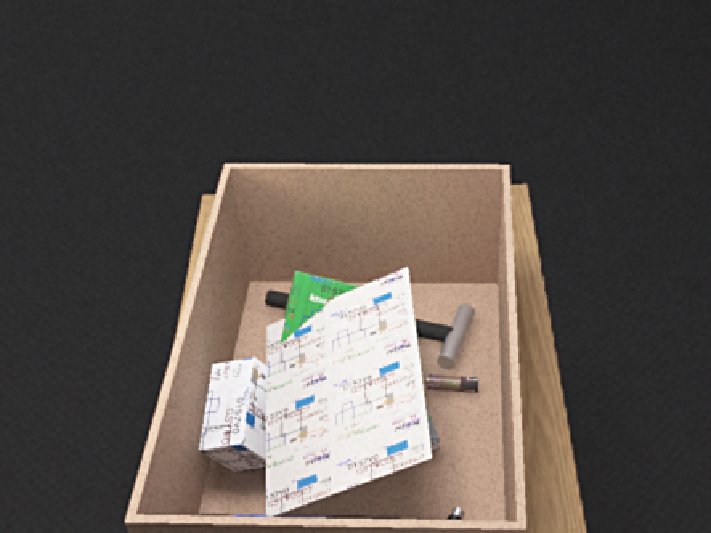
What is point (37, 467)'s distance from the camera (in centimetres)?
241.0

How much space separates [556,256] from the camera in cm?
284.1

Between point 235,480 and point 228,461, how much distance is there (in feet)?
0.15

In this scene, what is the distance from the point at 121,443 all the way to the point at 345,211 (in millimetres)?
1161

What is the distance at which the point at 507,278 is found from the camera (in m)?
1.29

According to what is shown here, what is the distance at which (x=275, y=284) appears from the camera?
163.3cm

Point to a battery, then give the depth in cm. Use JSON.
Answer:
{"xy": [453, 382], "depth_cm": 143.4}

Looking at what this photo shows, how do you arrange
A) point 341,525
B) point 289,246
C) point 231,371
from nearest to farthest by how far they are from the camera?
point 341,525
point 231,371
point 289,246

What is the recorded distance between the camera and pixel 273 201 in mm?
1532

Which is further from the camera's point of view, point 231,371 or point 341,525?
point 231,371

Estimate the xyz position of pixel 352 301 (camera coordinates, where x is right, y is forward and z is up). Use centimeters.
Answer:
(-0.4, 136.0, -4.4)

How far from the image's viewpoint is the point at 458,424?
1.40 metres

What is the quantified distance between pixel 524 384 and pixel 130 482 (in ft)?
3.97

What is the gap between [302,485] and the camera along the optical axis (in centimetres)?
120.2

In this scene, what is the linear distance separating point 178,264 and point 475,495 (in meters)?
1.74

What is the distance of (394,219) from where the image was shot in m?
1.54

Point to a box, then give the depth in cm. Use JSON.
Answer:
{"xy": [236, 415], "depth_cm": 129.8}

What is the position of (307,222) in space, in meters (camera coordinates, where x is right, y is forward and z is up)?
(-0.070, 1.553, 0.064)

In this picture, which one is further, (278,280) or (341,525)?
(278,280)
